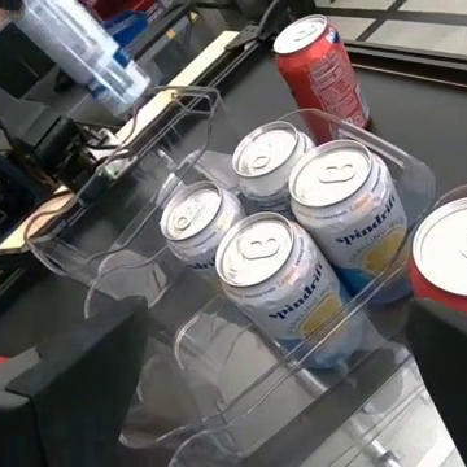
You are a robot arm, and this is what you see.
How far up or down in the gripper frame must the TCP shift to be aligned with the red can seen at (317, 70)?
6.3 centimeters up.

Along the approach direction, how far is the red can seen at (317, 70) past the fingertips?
About 32.7 centimeters.

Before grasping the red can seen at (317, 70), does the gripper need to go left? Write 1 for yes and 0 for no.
0

